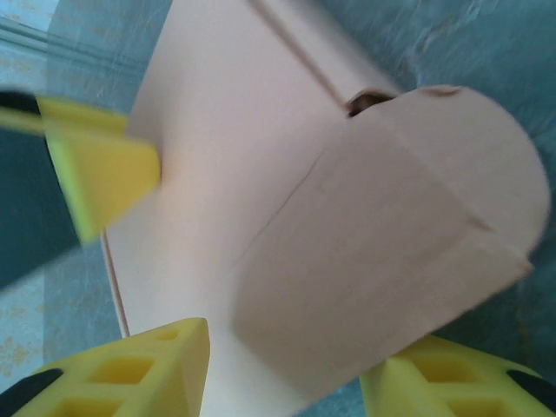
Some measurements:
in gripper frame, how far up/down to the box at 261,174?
Up by 40 millimetres.

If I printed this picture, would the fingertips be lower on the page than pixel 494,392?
No.

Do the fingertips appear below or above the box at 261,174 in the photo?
Below.

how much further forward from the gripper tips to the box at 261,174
Around 17 millimetres.

